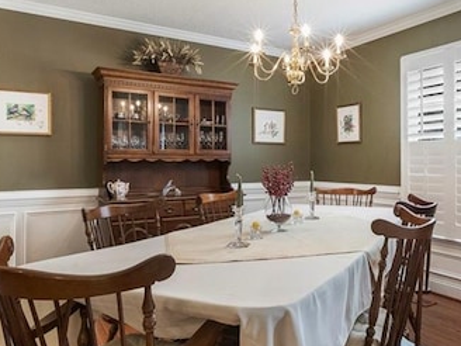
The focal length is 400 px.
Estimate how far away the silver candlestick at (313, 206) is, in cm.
283.4
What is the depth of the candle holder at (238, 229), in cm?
195.5
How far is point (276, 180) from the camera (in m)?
2.324
